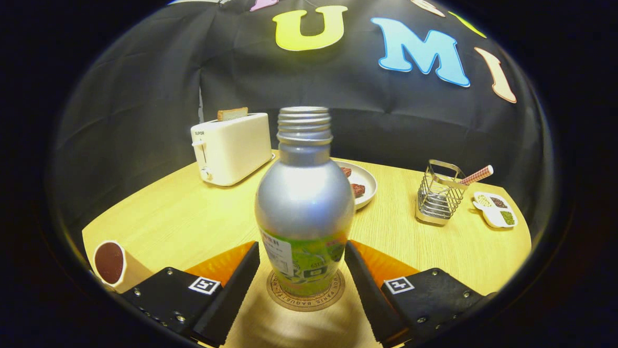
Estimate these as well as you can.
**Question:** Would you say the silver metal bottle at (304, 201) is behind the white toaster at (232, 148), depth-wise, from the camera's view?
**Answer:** No

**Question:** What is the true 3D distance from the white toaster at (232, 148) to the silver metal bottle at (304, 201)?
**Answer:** A string stretched from the white toaster at (232, 148) to the silver metal bottle at (304, 201) would measure 34.9 centimeters.

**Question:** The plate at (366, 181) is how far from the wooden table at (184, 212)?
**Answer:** The segment joining the wooden table at (184, 212) and the plate at (366, 181) has a length of 40.6 centimeters.

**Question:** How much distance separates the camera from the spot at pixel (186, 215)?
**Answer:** The range from the camera to the spot at pixel (186, 215) is 28.5 centimeters.

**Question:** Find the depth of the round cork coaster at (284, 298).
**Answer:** The camera depth at the round cork coaster at (284, 298) is 13.1 centimeters.

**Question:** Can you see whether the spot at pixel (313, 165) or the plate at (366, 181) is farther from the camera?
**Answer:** Out of the spot at pixel (313, 165) and the plate at (366, 181), the one further from the camera is the plate at (366, 181).

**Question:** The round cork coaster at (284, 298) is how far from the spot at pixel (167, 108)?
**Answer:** The 3D distance between the spot at pixel (167, 108) and the round cork coaster at (284, 298) comes to 100.7 centimeters.

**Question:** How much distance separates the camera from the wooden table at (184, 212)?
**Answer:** Relative to the camera, the wooden table at (184, 212) sits at a depth of 29.1 centimeters.

